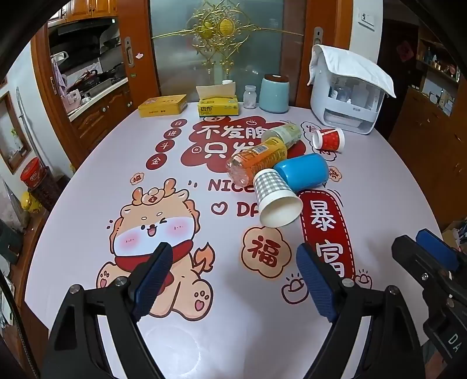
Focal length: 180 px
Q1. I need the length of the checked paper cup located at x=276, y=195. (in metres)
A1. 0.100

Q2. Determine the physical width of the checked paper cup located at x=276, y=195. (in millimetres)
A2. 60

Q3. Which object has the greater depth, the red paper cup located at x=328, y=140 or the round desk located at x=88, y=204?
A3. red paper cup

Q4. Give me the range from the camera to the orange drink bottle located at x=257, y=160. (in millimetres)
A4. 323

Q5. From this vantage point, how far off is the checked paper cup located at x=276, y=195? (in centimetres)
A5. 25.6

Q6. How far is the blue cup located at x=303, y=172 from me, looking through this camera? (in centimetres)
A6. 31.3

